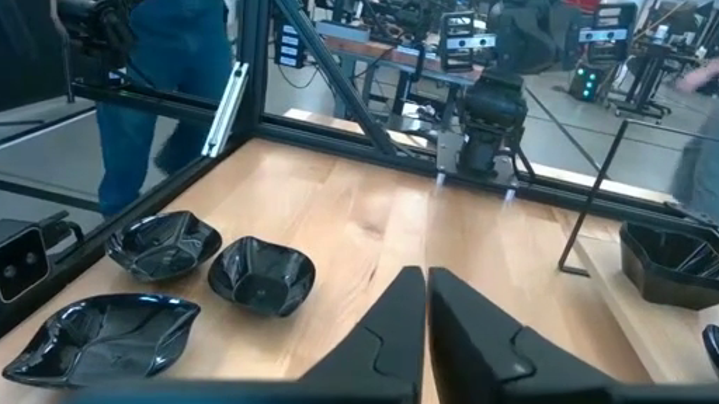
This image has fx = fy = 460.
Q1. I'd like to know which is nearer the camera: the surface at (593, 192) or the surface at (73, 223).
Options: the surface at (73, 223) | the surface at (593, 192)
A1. the surface at (73, 223)

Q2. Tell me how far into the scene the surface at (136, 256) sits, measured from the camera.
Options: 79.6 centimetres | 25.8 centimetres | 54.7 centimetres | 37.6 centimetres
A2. 37.6 centimetres

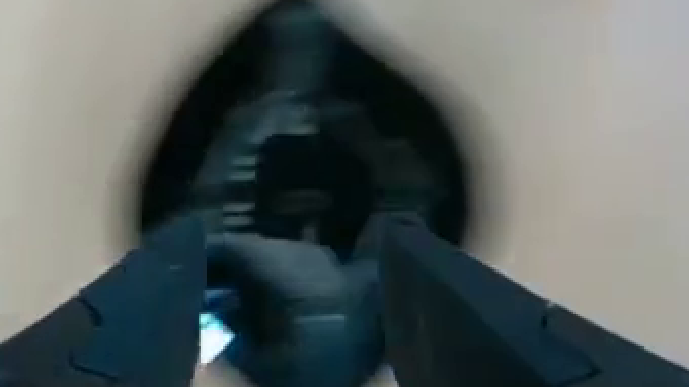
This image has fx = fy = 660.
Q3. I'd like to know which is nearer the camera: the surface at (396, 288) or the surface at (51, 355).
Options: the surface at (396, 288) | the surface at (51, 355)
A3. the surface at (51, 355)

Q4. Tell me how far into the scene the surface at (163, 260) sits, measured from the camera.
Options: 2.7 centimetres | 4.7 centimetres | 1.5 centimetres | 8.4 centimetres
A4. 8.4 centimetres

